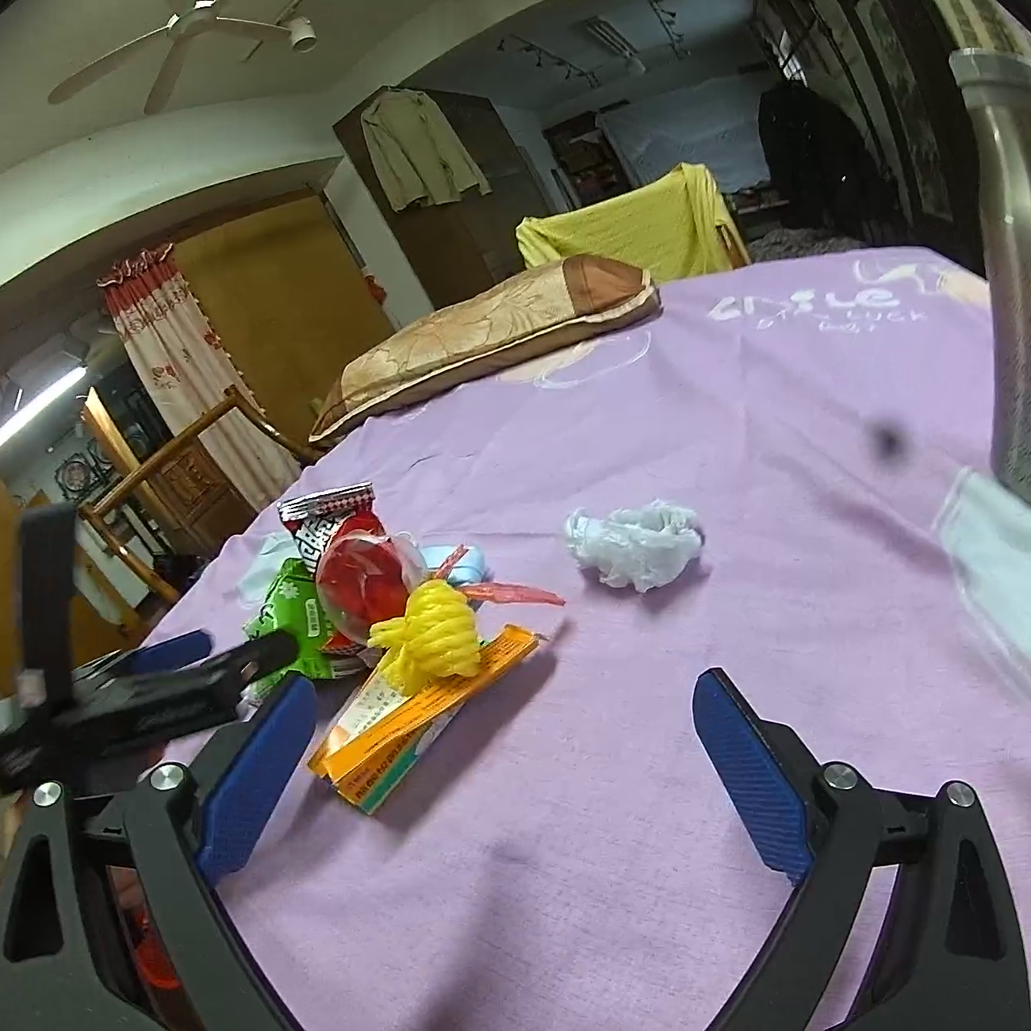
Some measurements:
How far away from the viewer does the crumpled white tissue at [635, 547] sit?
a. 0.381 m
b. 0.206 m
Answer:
b.
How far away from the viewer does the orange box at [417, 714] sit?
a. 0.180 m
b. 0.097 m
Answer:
a.
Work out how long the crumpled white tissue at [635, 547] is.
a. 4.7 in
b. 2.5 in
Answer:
b.
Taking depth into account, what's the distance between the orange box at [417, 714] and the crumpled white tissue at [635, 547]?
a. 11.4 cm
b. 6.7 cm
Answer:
a.
